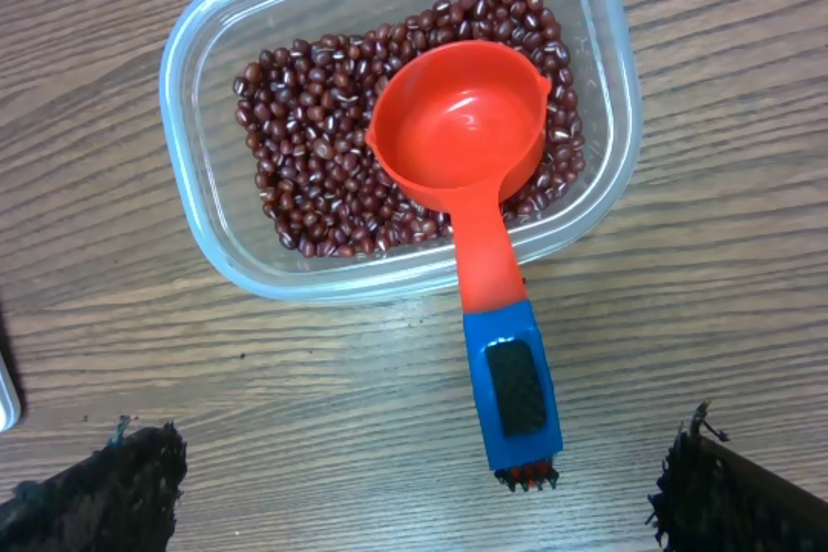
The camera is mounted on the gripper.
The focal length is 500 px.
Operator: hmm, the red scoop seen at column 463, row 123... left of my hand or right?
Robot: right
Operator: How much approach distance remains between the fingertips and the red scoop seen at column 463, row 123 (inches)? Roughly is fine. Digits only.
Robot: 5
